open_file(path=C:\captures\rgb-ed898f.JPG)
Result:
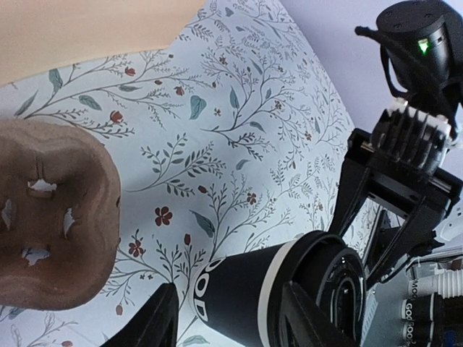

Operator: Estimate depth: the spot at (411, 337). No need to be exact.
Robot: The depth of the spot at (411, 337) is 48cm.
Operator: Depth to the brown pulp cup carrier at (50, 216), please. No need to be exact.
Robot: From the look of it, the brown pulp cup carrier at (50, 216) is 14cm from the camera.
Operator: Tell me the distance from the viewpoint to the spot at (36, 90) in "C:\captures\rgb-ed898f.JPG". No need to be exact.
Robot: The z-distance from the camera to the spot at (36, 90) in "C:\captures\rgb-ed898f.JPG" is 15cm.
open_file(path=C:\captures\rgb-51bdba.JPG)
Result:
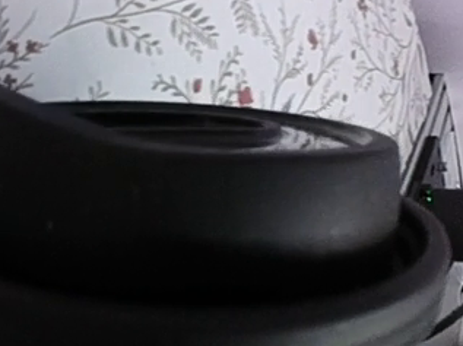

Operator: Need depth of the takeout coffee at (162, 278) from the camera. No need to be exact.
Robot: In this image, the depth of the takeout coffee at (162, 278) is roughly 5cm.
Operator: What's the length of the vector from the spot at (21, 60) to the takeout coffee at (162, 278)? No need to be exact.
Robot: The vector from the spot at (21, 60) to the takeout coffee at (162, 278) has a length of 11cm.
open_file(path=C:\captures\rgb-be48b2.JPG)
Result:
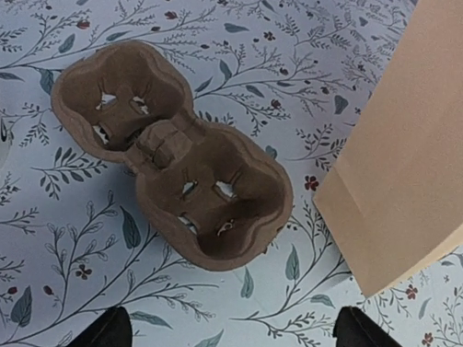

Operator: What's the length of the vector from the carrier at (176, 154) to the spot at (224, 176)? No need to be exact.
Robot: The direct distance between the carrier at (176, 154) and the spot at (224, 176) works out to 5cm.
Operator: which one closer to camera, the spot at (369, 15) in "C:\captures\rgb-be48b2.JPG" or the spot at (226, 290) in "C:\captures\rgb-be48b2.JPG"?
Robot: From the camera's viewpoint, the closer of the spot at (369, 15) in "C:\captures\rgb-be48b2.JPG" and the spot at (226, 290) in "C:\captures\rgb-be48b2.JPG" is the spot at (226, 290) in "C:\captures\rgb-be48b2.JPG".
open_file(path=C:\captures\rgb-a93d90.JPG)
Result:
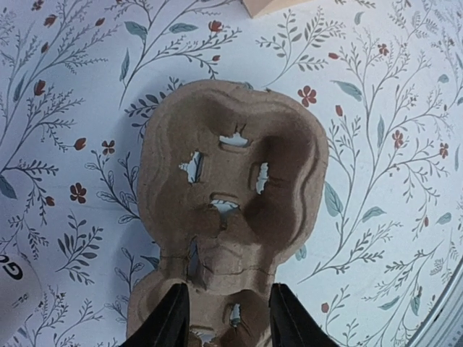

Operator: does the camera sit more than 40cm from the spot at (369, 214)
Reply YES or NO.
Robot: NO.
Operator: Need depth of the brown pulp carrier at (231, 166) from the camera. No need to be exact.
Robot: The range from the camera to the brown pulp carrier at (231, 166) is 18cm.
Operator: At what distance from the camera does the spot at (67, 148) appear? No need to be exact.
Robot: The depth of the spot at (67, 148) is 17cm.
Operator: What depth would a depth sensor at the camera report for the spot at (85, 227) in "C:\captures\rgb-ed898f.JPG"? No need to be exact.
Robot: The spot at (85, 227) in "C:\captures\rgb-ed898f.JPG" appears at a camera distance of 12cm.
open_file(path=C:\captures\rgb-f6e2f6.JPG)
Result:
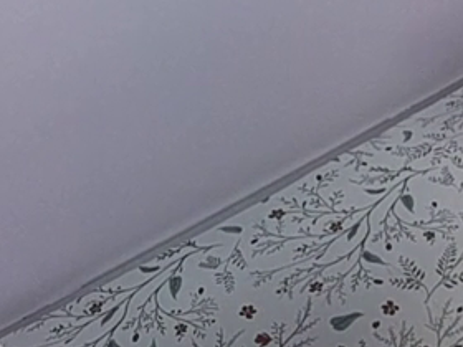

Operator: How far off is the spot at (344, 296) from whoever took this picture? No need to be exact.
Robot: The distance from the camera to the spot at (344, 296) is 55cm.
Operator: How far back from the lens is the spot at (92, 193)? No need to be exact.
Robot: The estimated depth of the spot at (92, 193) from the camera is 61cm.
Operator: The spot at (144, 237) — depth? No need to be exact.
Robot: From the viewpoint of this photo, the spot at (144, 237) is 67cm away.
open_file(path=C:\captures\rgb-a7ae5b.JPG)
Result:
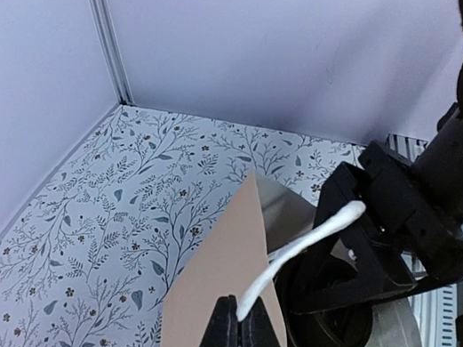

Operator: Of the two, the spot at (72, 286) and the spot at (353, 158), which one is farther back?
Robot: Between the spot at (72, 286) and the spot at (353, 158), the greater distance from the camera belongs to the spot at (353, 158).
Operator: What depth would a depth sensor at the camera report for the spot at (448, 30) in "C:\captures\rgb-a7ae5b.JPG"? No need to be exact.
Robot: The camera's distance to the spot at (448, 30) in "C:\captures\rgb-a7ae5b.JPG" comes out to 43cm.
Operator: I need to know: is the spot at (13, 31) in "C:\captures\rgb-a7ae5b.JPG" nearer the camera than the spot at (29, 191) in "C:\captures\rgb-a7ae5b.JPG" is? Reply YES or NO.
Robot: YES.
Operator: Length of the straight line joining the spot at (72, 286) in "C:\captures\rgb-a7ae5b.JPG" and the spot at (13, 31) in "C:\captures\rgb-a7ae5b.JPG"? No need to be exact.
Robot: As the crow flies, the spot at (72, 286) in "C:\captures\rgb-a7ae5b.JPG" to the spot at (13, 31) in "C:\captures\rgb-a7ae5b.JPG" is 50cm.
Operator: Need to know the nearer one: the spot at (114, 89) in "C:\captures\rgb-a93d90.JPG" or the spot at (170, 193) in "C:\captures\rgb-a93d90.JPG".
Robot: Checking the spot at (114, 89) in "C:\captures\rgb-a93d90.JPG" against the spot at (170, 193) in "C:\captures\rgb-a93d90.JPG", the one with less depth is the spot at (170, 193) in "C:\captures\rgb-a93d90.JPG".
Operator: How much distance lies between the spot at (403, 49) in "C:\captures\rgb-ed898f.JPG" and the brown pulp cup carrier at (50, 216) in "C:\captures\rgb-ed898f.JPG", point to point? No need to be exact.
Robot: The distance of the spot at (403, 49) in "C:\captures\rgb-ed898f.JPG" from the brown pulp cup carrier at (50, 216) in "C:\captures\rgb-ed898f.JPG" is about 27cm.
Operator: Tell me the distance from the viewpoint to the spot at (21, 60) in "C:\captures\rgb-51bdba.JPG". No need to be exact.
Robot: The spot at (21, 60) in "C:\captures\rgb-51bdba.JPG" appears at a camera distance of 13cm.
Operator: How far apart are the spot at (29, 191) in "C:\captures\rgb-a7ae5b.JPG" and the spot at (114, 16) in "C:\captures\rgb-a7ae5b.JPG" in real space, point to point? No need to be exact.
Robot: distance from the spot at (29, 191) in "C:\captures\rgb-a7ae5b.JPG" to the spot at (114, 16) in "C:\captures\rgb-a7ae5b.JPG" is roughly 48cm
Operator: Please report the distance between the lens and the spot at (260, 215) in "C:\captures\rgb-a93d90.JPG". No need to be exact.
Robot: The spot at (260, 215) in "C:\captures\rgb-a93d90.JPG" sits 17cm from the camera.
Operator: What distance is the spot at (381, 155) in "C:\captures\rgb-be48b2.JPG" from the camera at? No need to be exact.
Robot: The camera is separated from the spot at (381, 155) in "C:\captures\rgb-be48b2.JPG" by 20cm.
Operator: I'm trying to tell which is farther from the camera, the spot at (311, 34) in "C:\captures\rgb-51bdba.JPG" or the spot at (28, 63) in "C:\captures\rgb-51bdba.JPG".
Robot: Looking at the spot at (311, 34) in "C:\captures\rgb-51bdba.JPG" and the spot at (28, 63) in "C:\captures\rgb-51bdba.JPG", the one further back is the spot at (311, 34) in "C:\captures\rgb-51bdba.JPG".
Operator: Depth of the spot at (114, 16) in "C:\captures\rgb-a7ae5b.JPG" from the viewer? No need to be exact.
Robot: The spot at (114, 16) in "C:\captures\rgb-a7ae5b.JPG" is at a depth of 67cm.
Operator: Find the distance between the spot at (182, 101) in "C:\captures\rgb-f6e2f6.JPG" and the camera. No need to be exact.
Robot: Along the camera's viewing axis, the spot at (182, 101) in "C:\captures\rgb-f6e2f6.JPG" is 61cm out.
